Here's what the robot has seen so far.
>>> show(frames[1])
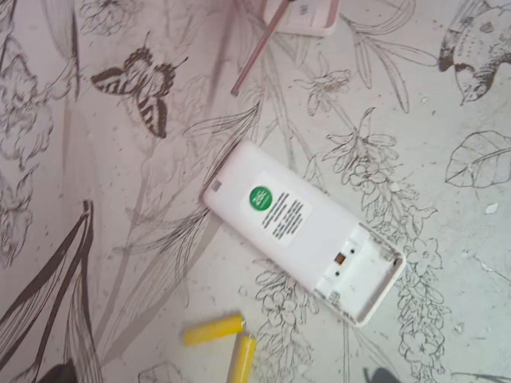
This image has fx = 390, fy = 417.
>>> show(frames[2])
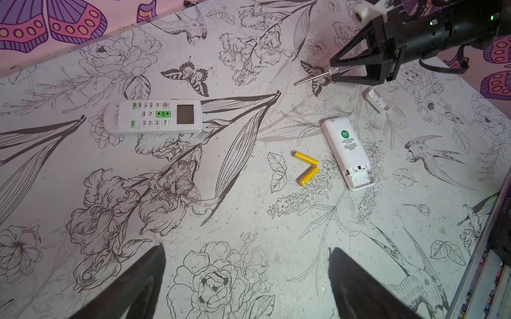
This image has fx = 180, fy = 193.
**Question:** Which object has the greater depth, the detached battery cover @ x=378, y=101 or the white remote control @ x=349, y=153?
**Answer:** detached battery cover

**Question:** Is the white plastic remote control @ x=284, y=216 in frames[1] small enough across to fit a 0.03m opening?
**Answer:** No

